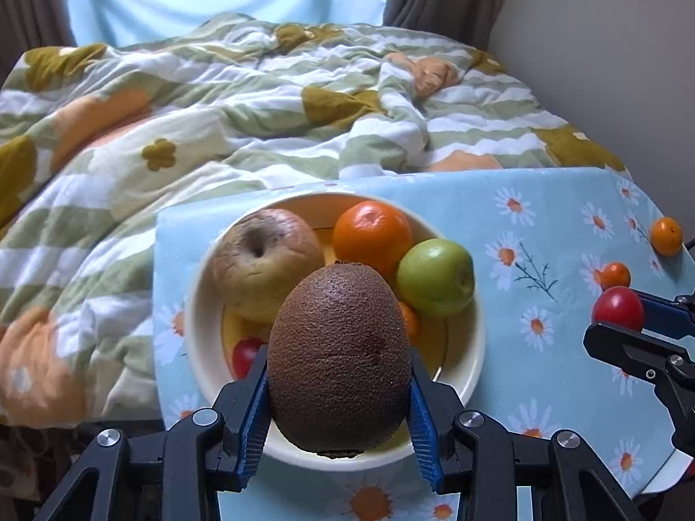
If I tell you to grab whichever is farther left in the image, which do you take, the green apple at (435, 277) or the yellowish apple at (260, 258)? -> the yellowish apple
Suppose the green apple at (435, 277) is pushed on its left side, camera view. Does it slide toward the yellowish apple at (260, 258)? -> no
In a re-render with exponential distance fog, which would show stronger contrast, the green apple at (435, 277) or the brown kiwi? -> the brown kiwi
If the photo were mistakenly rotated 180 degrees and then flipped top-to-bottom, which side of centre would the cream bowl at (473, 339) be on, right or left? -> left
